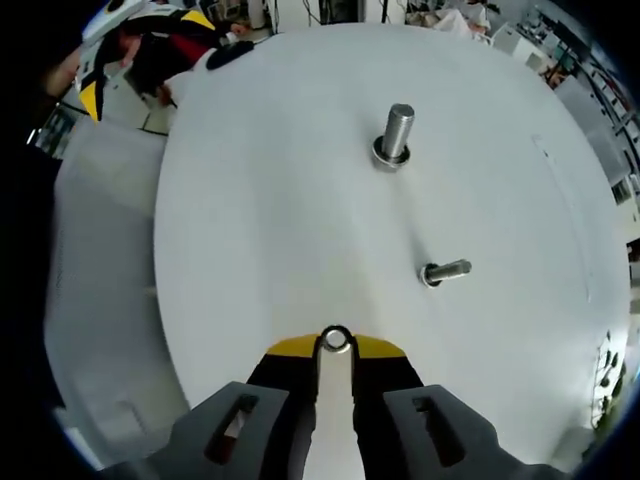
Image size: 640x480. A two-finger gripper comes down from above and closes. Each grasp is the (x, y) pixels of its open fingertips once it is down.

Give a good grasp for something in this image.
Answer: [[366, 125], [424, 151]]

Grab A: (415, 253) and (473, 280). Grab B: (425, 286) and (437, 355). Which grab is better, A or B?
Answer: A

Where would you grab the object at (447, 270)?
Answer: [[440, 251], [448, 293]]

